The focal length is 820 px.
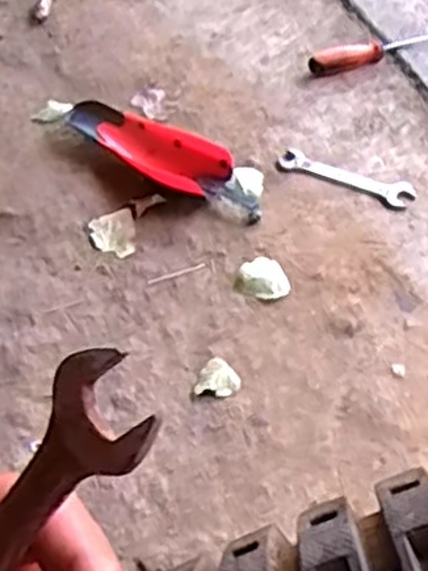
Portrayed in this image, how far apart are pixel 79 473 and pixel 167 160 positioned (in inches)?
34.31

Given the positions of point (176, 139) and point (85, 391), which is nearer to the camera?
point (85, 391)

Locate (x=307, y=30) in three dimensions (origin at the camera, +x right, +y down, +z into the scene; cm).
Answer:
(13.8, -37.7, 120.3)

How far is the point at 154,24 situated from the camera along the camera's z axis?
4.061 ft

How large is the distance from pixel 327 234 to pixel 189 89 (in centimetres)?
31.3

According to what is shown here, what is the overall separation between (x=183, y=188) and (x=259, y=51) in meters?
0.28

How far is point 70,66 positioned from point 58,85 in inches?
1.76

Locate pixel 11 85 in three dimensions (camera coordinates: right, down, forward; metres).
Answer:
(-0.297, -0.293, 1.189)

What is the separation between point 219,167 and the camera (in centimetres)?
104.8

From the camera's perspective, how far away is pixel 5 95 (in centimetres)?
117.6

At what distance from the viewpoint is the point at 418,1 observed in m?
1.21

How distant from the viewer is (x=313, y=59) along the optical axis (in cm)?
116.1

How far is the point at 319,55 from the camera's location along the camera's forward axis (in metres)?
1.16

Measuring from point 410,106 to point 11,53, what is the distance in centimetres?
58.9

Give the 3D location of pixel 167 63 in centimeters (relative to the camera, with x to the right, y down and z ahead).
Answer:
(-6.8, -32.4, 118.7)

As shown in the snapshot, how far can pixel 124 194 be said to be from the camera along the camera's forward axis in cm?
104.6

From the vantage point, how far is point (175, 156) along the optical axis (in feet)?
3.49

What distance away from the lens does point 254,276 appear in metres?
0.97

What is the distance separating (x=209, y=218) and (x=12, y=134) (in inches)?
12.31
